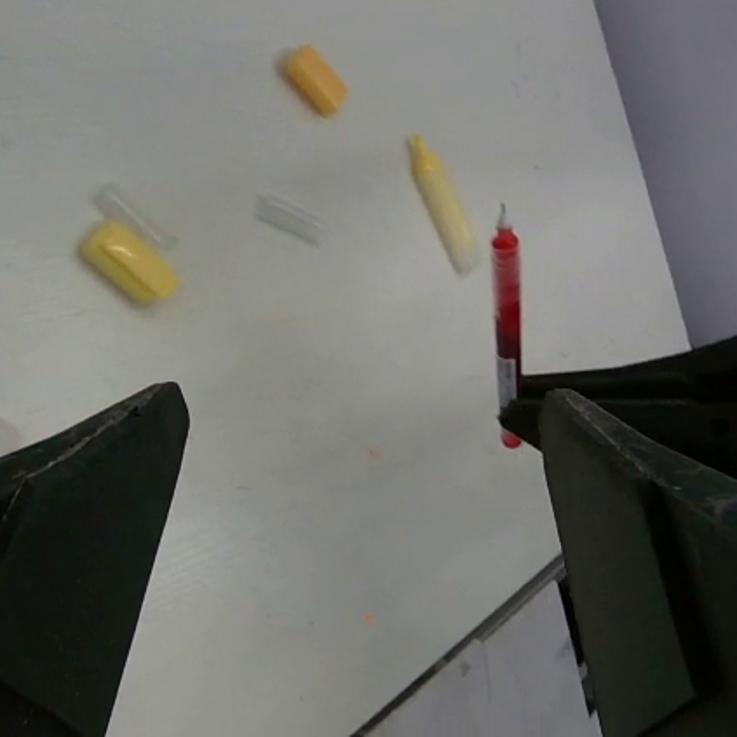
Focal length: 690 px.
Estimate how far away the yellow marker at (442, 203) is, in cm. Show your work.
Real size ≈ 10.3 cm
Edge pixels: (414, 136), (471, 269)
Apparent size = sqrt((471 - 414)^2 + (269 - 136)^2) = 145 px
Depth = focal length * real size / apparent size = 690 * 10.3 / 145 = 49.0 cm
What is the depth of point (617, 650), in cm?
10.0
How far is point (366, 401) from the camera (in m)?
0.426
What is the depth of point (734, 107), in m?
0.693
